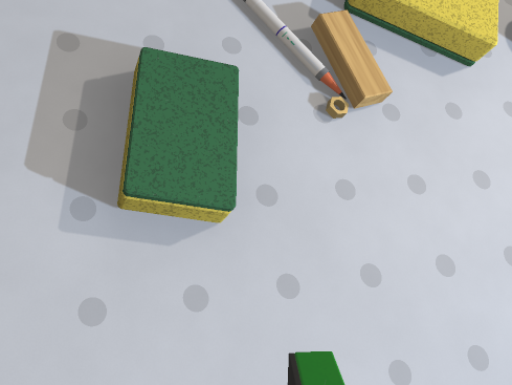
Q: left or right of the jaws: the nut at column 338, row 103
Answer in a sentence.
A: To bring the tool in line with the nut at column 338, row 103, nudge it right.
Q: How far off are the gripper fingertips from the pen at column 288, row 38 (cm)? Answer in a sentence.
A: The pen at column 288, row 38 sits 30.1 centimetres from the gripper's fingertips.
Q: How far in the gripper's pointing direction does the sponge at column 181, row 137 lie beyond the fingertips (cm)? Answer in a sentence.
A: The axial distance from the jaws to the sponge at column 181, row 137 is 19.2 centimetres.
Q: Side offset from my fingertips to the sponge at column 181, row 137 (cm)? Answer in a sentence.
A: The sideways correction needed to align the end effector with the sponge at column 181, row 137 is 0.4 centimetres right.
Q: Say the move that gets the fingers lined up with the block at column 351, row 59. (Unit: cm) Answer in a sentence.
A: Lining up the fingers on the block at column 351, row 59 means moving them 11.8 centimetres right and 1.9 centimetres up.
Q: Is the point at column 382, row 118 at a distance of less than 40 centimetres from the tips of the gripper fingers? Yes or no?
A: yes
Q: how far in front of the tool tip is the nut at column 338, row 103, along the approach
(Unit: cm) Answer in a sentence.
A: Along the gripper's pointing direction, the nut at column 338, row 103 lies ahead of the fingertips by 26.8 centimetres.
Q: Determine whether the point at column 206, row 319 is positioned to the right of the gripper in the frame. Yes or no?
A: yes
